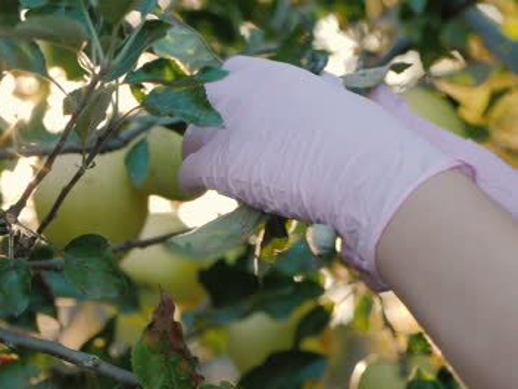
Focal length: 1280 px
- distance from the pink latex glove seen at <309, 155> to the apple seen at <91, 201>?
- 239mm
- what is distance of the apple seen at <91, 201> to the camera
- 974mm
- Taking 1000mm as the threshold, is the thin twig seen at <55, 151> beyond it from the camera? Yes or no?
- no
- From the camera, how far is the tree branch seen at <8, 338>?
- 733mm
- What's the z-distance of the pink latex glove seen at <309, 155> from the camera?
- 787mm
